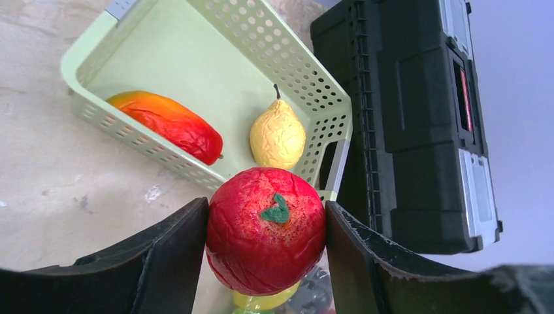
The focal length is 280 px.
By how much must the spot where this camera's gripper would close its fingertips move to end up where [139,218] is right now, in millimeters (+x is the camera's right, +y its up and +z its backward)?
(-132, -35, -128)

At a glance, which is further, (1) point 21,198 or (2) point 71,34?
(2) point 71,34

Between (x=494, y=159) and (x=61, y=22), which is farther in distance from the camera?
(x=494, y=159)

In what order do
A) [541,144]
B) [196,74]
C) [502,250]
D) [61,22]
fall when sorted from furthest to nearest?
[502,250], [541,144], [196,74], [61,22]

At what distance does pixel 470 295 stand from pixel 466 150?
14.72 inches

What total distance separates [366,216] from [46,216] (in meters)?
0.336

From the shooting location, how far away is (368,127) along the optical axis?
0.383m

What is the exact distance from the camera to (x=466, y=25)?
439mm

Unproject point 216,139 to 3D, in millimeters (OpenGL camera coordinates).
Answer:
(-67, 19, -293)

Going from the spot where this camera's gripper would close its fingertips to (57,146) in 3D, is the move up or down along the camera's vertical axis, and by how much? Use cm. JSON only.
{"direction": "up", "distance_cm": 3.5}

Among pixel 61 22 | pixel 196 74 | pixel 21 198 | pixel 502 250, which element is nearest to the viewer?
pixel 21 198

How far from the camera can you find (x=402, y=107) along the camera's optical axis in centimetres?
36.4

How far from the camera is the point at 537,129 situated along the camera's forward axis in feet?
1.761

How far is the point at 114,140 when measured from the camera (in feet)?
0.885

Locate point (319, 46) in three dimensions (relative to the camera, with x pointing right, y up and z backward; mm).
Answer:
(67, 194, -489)

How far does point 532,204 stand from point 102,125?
0.724 metres

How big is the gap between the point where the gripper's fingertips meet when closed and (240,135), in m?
0.231

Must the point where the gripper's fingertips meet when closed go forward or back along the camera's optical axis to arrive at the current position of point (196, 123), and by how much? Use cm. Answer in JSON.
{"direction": "forward", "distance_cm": 12.5}

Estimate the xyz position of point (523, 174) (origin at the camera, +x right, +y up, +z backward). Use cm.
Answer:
(48.2, -3.3, -55.3)

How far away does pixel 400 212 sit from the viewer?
0.354 meters

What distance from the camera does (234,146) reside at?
1.185 ft

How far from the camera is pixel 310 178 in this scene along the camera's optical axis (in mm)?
394

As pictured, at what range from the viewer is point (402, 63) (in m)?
0.371

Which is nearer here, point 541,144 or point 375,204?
point 375,204

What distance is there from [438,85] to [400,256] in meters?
0.331

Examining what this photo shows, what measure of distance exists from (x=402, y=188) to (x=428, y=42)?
187 millimetres

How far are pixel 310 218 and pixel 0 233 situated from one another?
0.241 metres
